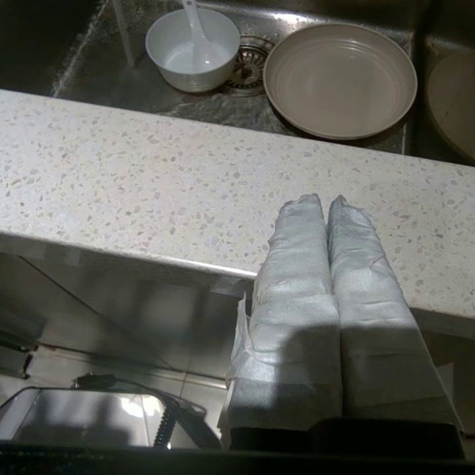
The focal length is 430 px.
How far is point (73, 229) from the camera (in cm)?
24.5
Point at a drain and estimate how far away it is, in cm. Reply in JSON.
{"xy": [245, 84], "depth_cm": 58.0}
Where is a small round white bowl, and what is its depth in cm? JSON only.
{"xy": [169, 33], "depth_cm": 56.7}
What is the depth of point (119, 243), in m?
0.242
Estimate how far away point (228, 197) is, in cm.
25.7
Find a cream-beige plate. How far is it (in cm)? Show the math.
Pixel: (340, 71)
Endpoints: (264, 82), (417, 82)
Size in the image = 417 - 264 = 153 px
Real size ~ 19.6 cm
Distance from the camera = focal length * real size / size in the image = 430 * 19.6 / 153 = 55.1 cm
